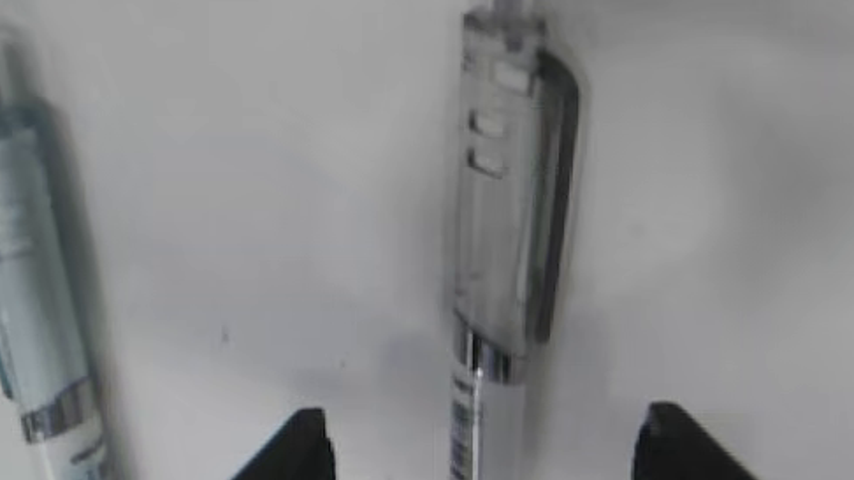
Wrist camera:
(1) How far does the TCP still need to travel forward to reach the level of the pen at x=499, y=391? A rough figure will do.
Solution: About 0.01 metres.
